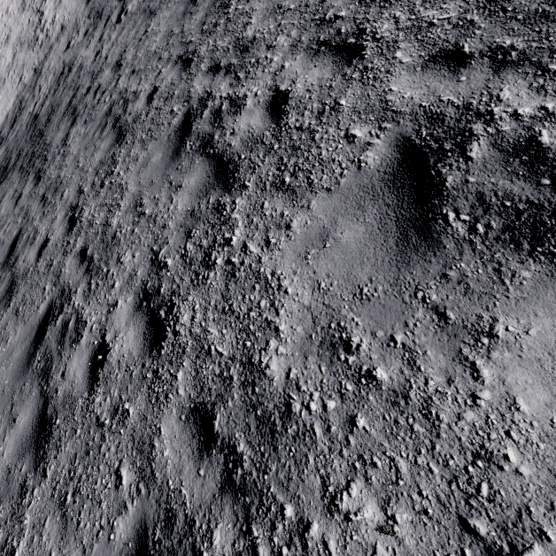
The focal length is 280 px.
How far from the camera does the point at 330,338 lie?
7.37 feet

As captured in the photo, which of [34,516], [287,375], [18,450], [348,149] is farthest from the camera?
[18,450]

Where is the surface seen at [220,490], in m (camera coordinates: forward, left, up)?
(2.21, 0.45, -1.66)

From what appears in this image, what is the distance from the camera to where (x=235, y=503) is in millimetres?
2119

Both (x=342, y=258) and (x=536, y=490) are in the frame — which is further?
(x=342, y=258)

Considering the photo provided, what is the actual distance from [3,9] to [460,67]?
105 ft

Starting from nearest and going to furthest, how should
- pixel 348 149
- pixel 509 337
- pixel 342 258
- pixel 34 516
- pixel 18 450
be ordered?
pixel 509 337 → pixel 342 258 → pixel 348 149 → pixel 34 516 → pixel 18 450

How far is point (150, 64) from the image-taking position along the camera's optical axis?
23.6ft

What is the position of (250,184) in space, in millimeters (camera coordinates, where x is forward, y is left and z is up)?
(3481, 342, 1144)

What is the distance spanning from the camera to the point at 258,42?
4793 millimetres

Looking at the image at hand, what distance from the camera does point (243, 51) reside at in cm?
493

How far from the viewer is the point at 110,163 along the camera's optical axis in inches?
238

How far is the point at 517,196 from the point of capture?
6.47 feet

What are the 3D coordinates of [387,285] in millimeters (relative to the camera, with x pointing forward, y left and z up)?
(2184, -845, -59)

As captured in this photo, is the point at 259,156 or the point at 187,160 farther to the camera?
the point at 187,160

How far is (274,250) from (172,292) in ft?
4.68

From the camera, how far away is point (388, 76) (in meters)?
3.03

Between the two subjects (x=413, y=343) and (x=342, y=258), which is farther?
(x=342, y=258)

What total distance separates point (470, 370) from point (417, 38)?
3398mm

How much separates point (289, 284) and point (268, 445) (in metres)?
1.32

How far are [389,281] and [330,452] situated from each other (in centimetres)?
130

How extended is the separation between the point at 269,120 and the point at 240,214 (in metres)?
1.45

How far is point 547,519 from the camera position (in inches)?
53.9
